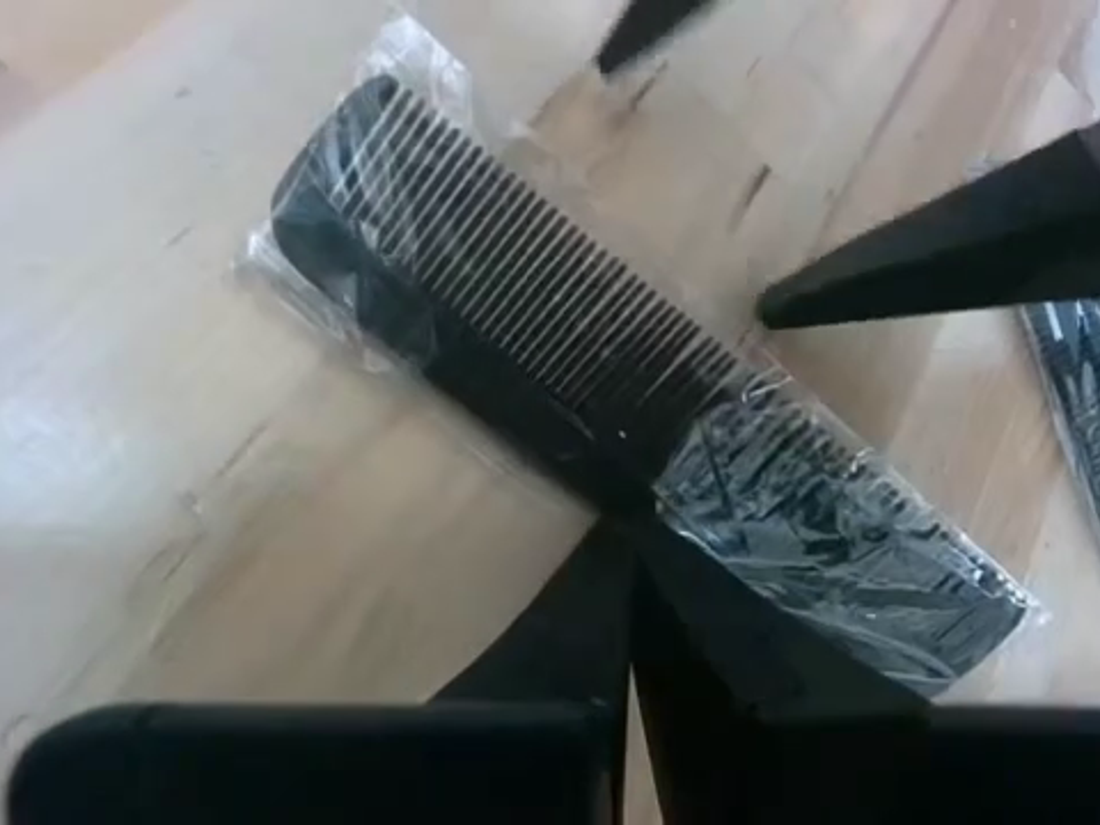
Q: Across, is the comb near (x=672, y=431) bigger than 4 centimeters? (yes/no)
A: No.
